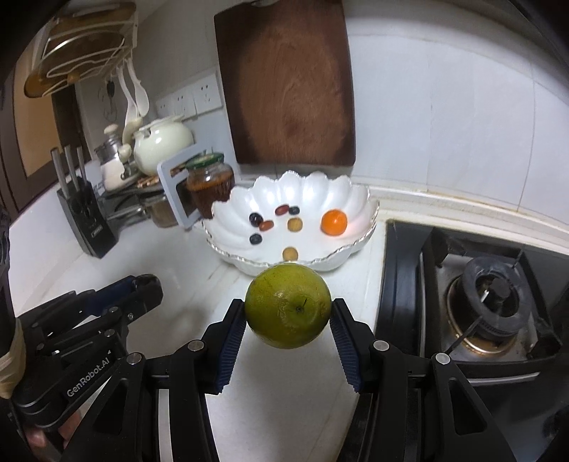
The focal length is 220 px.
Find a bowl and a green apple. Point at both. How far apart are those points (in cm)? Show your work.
Bowl: at (245, 203), depth ≈ 43.4 cm
Green apple: at (289, 306), depth ≈ 10.2 cm
Difference in the image plane ≈ 14.1 cm
Depth difference = 43.4 - 10.2 = 33.2 cm
Distance = √(difference in the image plane² + depth difference²) = √(14.1² + 33.2²) = 36.1 cm
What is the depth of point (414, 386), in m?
0.061
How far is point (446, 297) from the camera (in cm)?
22.7
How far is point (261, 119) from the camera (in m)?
0.394
